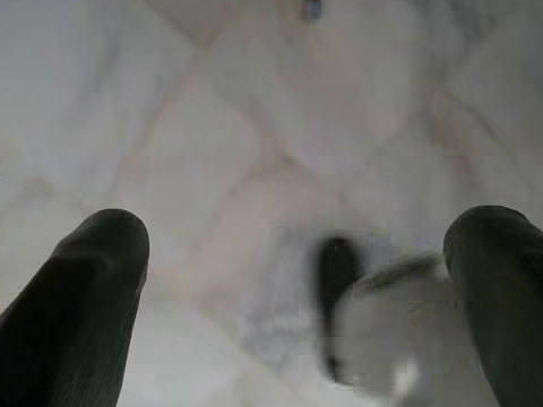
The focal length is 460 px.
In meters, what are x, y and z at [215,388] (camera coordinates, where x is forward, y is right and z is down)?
(0.611, -0.075, 0.248)

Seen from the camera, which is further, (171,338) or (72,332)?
(171,338)

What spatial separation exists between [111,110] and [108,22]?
4.61 inches

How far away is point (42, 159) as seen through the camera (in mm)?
616

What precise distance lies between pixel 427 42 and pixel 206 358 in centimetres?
50.6

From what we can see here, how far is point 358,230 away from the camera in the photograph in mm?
605

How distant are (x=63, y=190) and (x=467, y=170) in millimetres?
535

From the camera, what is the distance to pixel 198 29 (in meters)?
0.605

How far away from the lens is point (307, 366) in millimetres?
607

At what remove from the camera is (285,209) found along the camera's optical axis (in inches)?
23.91

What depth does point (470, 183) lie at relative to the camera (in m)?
0.599

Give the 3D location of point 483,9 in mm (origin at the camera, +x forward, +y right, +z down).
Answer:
(593, 272, -248)

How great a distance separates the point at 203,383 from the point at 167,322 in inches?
3.72

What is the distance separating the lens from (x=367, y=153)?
0.603 metres

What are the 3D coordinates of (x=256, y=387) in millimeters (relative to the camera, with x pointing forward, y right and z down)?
(609, -21, 245)

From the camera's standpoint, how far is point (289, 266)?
0.608m

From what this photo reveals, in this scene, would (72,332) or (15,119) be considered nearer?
(72,332)

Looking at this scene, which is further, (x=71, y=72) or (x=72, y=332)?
(x=71, y=72)

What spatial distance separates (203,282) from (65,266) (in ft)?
1.802

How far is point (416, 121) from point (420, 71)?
0.210 ft

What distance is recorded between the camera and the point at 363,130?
1.976ft
